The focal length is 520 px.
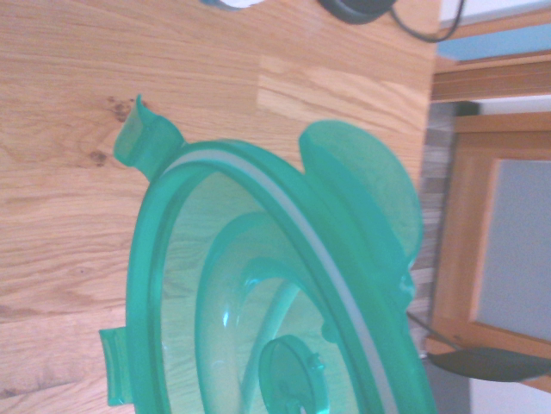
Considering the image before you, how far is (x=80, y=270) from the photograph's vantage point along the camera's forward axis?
384 mm

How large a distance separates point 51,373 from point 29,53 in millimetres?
223

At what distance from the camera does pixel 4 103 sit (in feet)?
1.12

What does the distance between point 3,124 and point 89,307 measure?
14.3 centimetres

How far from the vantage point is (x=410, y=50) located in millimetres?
609

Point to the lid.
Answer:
[276, 294]

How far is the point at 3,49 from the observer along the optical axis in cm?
33.8

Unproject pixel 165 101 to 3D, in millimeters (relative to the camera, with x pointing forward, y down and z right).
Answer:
(413, -80, -87)

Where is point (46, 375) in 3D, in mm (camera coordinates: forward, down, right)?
(377, 124, -164)

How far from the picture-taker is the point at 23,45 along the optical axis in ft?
1.13

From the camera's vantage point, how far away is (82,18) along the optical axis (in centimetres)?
36.8

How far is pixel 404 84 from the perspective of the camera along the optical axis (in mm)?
610

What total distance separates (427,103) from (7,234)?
489 mm

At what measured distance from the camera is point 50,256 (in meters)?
0.37

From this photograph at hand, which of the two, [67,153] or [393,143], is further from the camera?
[393,143]

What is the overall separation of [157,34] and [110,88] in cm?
5.9

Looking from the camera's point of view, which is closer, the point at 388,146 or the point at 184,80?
the point at 184,80
